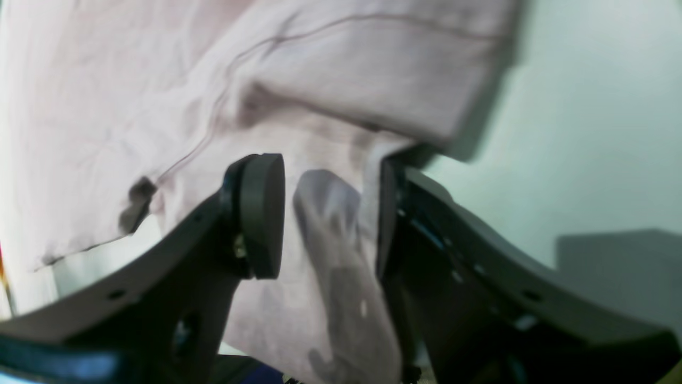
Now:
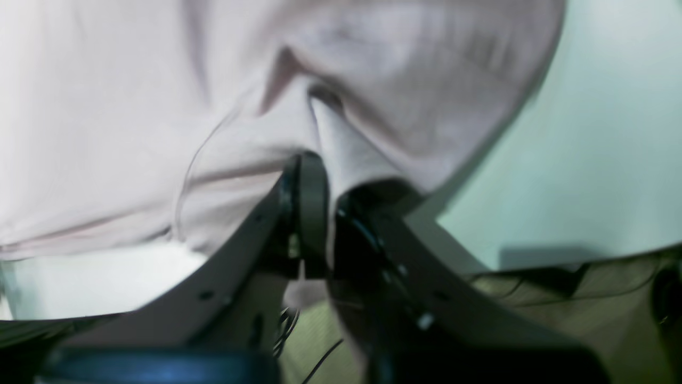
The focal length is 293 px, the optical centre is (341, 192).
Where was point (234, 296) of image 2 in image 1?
on the gripper
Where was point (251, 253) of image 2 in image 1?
on the gripper
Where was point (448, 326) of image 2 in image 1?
on the gripper
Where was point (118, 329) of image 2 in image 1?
on the gripper
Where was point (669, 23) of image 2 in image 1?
out of view
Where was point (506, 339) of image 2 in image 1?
on the gripper
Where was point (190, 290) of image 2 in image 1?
on the gripper
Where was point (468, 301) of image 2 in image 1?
on the gripper
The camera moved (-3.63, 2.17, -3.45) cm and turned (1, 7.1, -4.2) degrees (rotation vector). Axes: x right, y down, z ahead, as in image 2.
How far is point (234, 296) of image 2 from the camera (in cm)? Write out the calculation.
Same point in image 1: it moves with the camera, so can't triangulate
Depth by eye ≈ 5.7 cm
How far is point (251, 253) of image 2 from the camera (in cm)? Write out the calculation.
Same point in image 1: it moves with the camera, so can't triangulate
Depth by eye ≈ 6.9 cm
